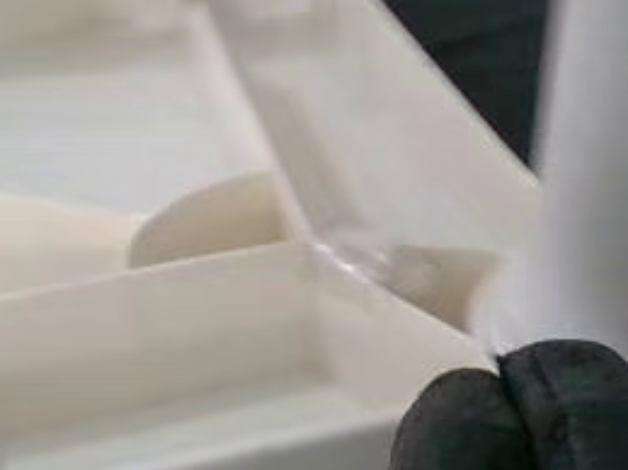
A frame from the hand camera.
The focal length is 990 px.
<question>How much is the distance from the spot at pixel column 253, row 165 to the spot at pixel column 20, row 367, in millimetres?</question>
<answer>75 millimetres</answer>
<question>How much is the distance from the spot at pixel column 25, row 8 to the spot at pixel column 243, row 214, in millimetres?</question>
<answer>198 millimetres</answer>
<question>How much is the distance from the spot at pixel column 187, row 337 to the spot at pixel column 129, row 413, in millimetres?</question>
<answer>21 millimetres</answer>
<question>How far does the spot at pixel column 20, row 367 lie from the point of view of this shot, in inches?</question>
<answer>8.1 inches</answer>
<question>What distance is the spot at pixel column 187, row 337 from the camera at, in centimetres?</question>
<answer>21.3 centimetres</answer>
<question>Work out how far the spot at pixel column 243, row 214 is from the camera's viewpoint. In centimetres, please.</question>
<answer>22.9 centimetres</answer>
